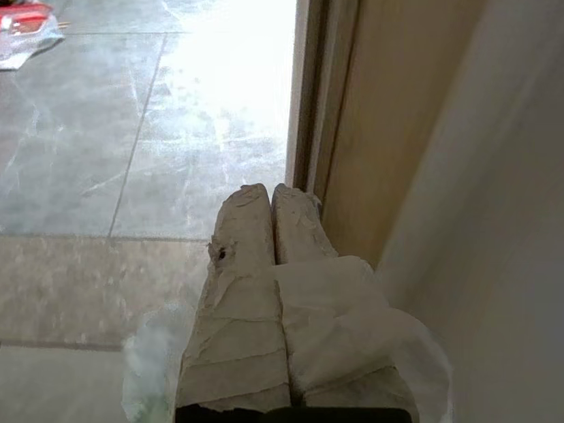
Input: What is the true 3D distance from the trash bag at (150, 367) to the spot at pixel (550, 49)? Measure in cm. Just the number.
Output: 68.1
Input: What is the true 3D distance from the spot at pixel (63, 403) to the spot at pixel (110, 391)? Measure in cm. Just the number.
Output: 8.2
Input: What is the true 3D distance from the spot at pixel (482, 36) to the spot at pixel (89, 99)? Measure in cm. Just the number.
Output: 112.5
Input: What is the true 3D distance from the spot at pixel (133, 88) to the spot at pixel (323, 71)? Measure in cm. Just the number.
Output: 99.9
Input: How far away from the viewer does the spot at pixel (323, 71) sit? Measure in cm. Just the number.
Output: 37.5
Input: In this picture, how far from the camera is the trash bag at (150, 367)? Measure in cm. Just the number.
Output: 72.2
